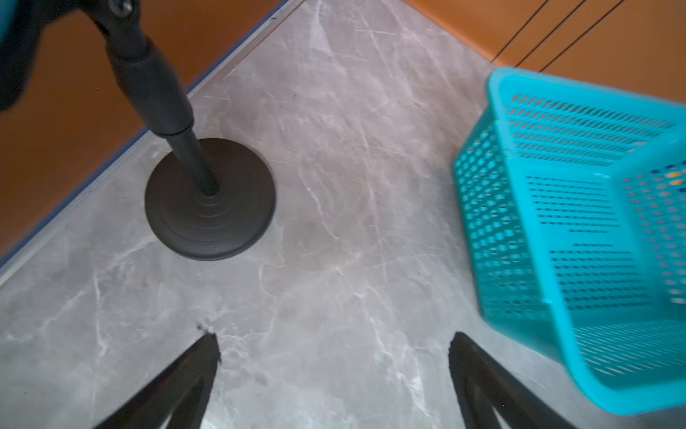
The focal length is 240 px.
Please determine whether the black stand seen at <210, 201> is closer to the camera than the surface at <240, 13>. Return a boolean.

True

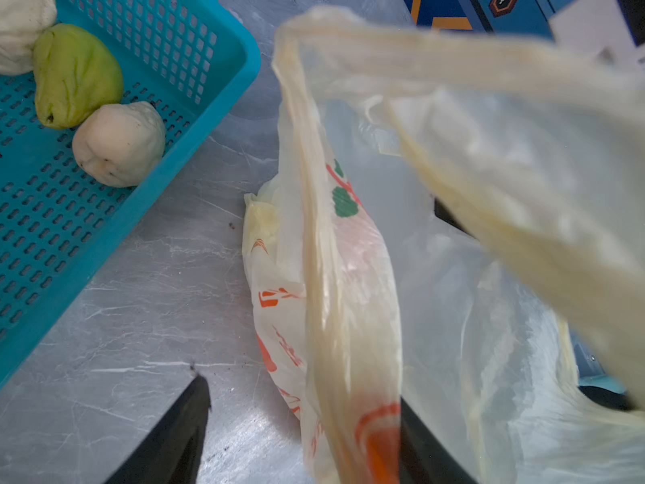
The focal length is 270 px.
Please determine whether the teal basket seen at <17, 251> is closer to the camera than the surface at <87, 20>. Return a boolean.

True

